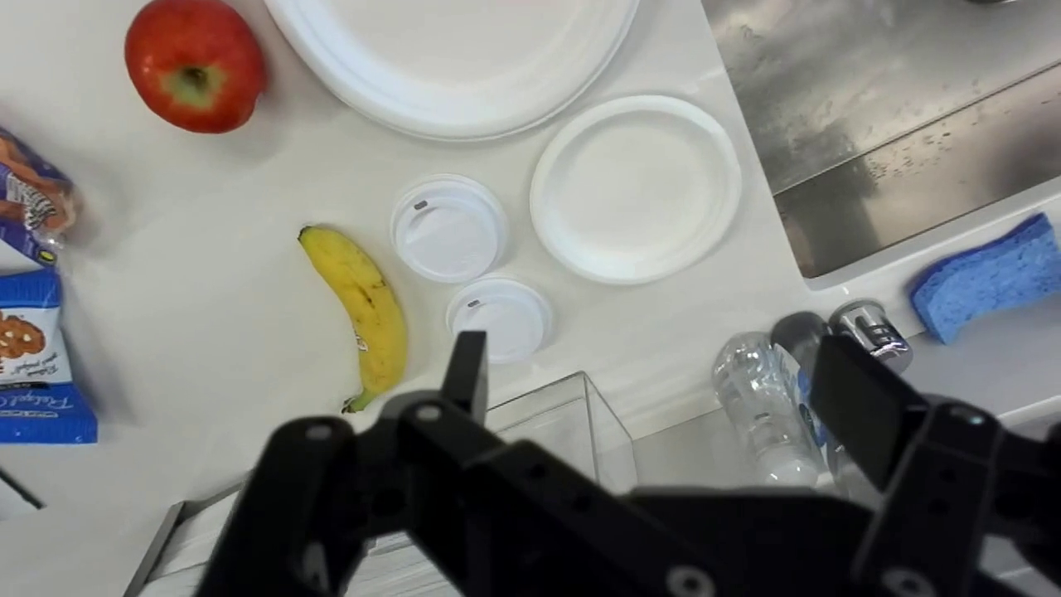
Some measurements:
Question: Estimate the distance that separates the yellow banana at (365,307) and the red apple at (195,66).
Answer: about 19.9 cm

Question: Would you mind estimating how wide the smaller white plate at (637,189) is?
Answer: about 14.9 cm

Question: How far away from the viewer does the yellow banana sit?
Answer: about 46.9 cm

